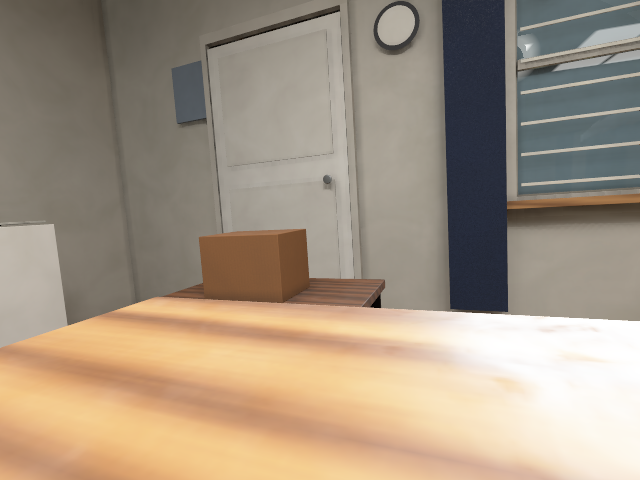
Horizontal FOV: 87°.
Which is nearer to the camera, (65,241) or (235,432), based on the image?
(235,432)

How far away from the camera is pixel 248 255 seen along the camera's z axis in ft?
3.263

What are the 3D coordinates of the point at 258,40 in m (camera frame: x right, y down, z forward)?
(-0.404, -1.310, 2.220)

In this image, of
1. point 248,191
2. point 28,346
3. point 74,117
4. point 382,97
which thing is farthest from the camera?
point 74,117

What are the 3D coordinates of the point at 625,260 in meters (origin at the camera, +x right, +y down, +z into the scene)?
(1.525, 0.102, 1.688)

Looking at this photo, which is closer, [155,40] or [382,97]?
[382,97]

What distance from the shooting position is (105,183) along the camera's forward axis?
2.755 m

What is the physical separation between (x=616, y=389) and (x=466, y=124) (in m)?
1.854

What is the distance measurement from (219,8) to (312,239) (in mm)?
1751

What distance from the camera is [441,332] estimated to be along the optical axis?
0.547 feet

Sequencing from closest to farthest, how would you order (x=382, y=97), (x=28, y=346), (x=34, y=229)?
(x=28, y=346) → (x=34, y=229) → (x=382, y=97)

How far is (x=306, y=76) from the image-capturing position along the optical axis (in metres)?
2.118

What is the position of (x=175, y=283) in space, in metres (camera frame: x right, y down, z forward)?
(-1.195, 0.360, 2.797)

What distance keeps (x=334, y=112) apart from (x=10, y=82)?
6.879 ft

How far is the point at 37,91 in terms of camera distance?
7.604 feet

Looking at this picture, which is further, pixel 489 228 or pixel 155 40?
pixel 155 40

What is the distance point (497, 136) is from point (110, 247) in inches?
113.67

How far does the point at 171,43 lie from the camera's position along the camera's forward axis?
2.548 meters

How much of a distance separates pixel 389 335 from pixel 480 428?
0.239 feet

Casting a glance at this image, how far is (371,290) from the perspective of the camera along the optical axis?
1.054m

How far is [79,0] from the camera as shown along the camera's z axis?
2.596 m

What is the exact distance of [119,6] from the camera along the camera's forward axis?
2693 millimetres

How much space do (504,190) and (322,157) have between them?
105.2cm
